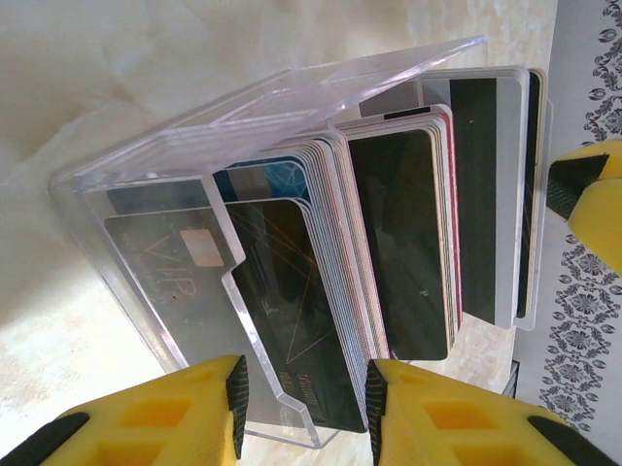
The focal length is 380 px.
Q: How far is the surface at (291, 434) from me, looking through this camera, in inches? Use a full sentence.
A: The surface at (291, 434) has a depth from the camera of 5.0 inches.
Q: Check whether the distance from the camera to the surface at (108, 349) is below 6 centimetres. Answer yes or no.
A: No
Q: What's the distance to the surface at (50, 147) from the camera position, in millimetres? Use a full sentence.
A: From the viewpoint of this photo, the surface at (50, 147) is 93 millimetres away.
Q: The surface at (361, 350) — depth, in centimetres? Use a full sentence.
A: From the viewpoint of this photo, the surface at (361, 350) is 10.8 centimetres away.
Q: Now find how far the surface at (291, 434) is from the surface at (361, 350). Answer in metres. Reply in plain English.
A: Straight-line distance, the surface at (361, 350) to the surface at (291, 434): 0.044 metres.
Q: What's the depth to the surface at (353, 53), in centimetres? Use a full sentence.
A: Along the camera's viewing axis, the surface at (353, 53) is 17.0 centimetres out.
